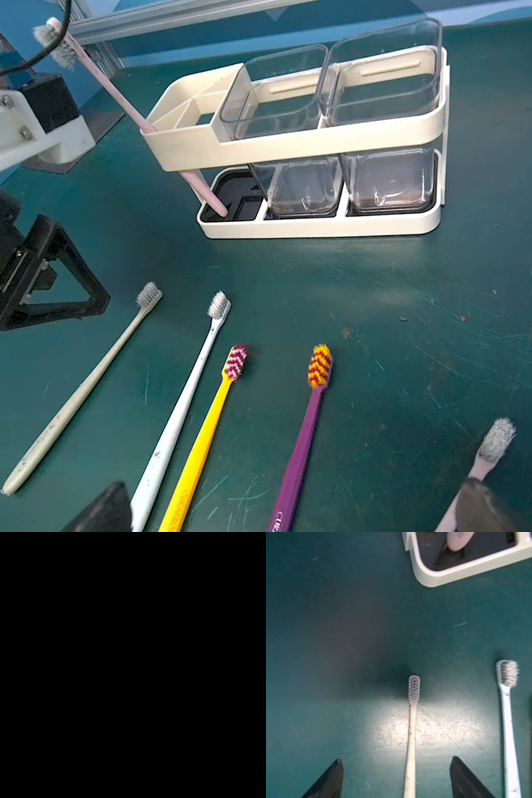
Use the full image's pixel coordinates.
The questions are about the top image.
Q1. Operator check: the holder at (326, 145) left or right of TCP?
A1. Right.

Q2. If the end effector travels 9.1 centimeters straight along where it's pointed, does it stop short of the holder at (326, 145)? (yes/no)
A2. Yes.

